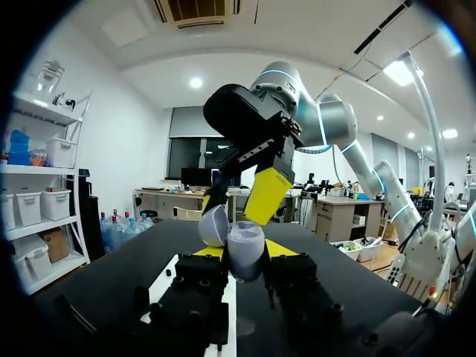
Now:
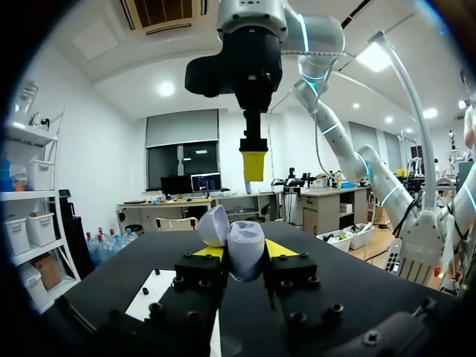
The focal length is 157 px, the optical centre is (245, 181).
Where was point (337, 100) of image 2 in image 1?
[362, 110]
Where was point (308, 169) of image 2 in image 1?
[327, 176]
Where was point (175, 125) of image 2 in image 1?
[201, 118]
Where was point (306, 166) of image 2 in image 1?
[326, 173]
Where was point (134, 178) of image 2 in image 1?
[155, 166]
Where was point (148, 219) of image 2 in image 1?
[164, 207]
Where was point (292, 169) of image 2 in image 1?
[312, 174]
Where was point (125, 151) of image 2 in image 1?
[148, 138]
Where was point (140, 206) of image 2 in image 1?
[158, 193]
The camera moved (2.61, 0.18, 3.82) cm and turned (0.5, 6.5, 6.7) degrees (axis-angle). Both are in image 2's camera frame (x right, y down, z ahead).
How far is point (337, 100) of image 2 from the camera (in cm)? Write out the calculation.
Same point in image 1: (362, 110)
Lens distortion: too large to triangulate
Depth by eye ≈ 235.6 cm
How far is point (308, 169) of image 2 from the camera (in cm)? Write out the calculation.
Same point in image 1: (327, 176)
Lens distortion: too large to triangulate
Depth by eye ≈ 302.8 cm
